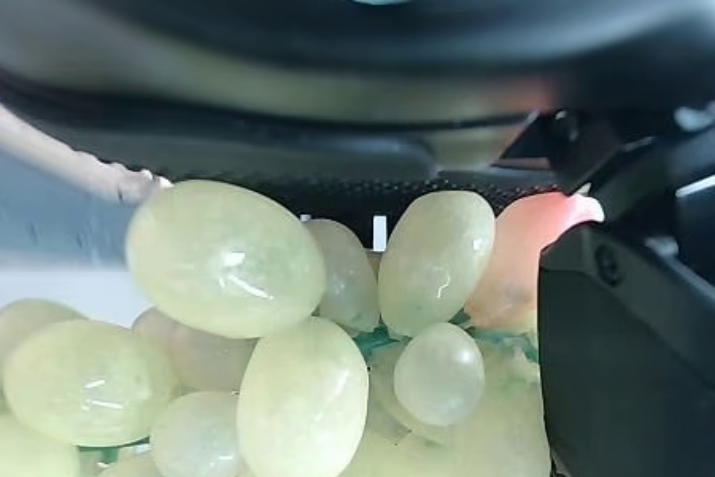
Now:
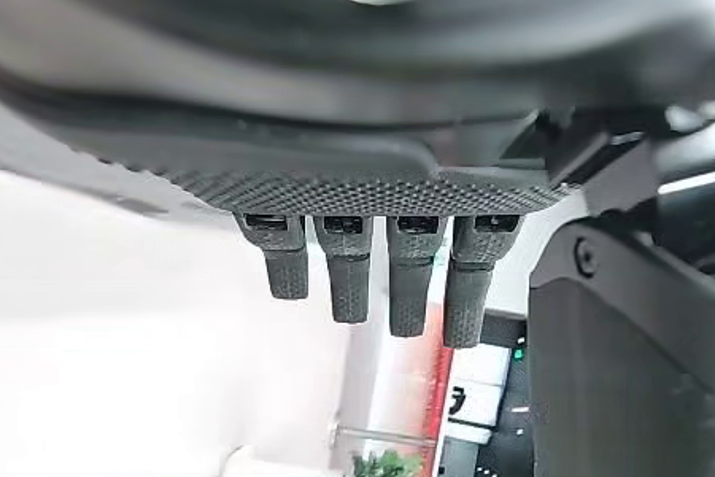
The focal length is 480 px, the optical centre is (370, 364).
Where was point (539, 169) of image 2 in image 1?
on the gripper
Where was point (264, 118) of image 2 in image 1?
on the gripper
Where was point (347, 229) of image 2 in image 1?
on the gripper
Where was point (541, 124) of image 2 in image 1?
on the gripper
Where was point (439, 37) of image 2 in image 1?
on the gripper
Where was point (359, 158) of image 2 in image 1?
on the gripper
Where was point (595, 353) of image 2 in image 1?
on the gripper
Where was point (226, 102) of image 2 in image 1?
on the gripper
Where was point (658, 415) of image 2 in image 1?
on the gripper
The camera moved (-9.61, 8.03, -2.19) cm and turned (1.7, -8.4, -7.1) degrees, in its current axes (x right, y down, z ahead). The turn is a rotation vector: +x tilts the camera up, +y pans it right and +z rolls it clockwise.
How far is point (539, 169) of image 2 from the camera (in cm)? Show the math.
Match in image 1: it moves with the camera, so can't triangulate
Depth by eye ≈ 6.6 cm
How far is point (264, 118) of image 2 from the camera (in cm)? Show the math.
Match in image 1: it moves with the camera, so can't triangulate
Depth by eye ≈ 5.4 cm
